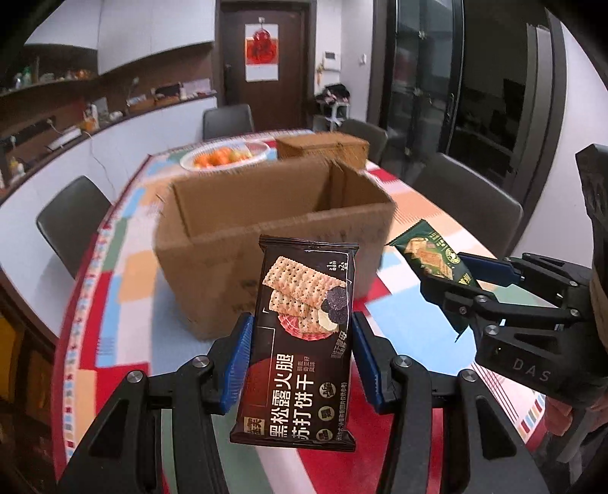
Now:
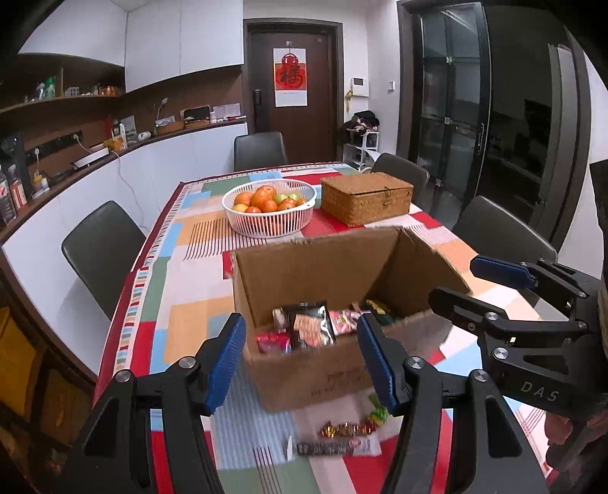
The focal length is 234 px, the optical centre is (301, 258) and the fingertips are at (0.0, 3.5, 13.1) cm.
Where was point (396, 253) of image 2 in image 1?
[330, 184]
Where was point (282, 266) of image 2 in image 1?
[216, 194]
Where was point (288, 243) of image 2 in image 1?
[219, 174]
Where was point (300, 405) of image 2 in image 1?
[223, 327]
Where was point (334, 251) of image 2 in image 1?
[266, 181]
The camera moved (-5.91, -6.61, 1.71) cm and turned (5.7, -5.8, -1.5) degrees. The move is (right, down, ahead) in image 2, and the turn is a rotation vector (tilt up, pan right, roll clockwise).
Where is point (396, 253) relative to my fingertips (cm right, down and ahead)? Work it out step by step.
Match in image 1: (330, 184)
Lens distortion: small
Without the rotation = (330, 184) rotated by (-5.7, 5.8, 1.5) degrees = (355, 209)
Disparity in y = 209 - 253 = -44 px
Pixels from centre = 209 - 258 = -49 px
Depth = (focal length × move down - pixels from centre × move ahead) / disparity = (234 × (-6.61) - (-49) × 1.71) / (-44) = (-1546.74 - (-83.79)) / (-44) = -1462.95 / (-44) = 33.2 cm
Right of the camera ≈ 14.2 cm
Down from the camera ≈ -0.8 cm
Offset = (right, down, depth) - fingertips = (14.2, -0.8, 33.2) - (0.0, 3.5, 13.1) = (14.2, -4.3, 20.1) cm
Would closing now pinch that exact spot? no
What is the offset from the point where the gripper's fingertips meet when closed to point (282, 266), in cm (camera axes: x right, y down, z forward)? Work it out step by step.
Match in image 1: (216, 194)
Lens distortion: too large to triangulate
Depth by eye ≈ 29.0 cm
Right of the camera = (x - centre x) × depth / focal length = (282 - 301) × 29.0 / 234 = -2.4 cm
Down from the camera = (y - centre y) × depth / focal length = (266 - 258) × 29.0 / 234 = 1.0 cm
Offset = (right, down, depth) - fingertips = (-2.4, 1.0, 29.0) - (0.0, 3.5, 13.1) = (-2.4, -2.5, 15.9) cm
Would closing now pinch that exact spot? no
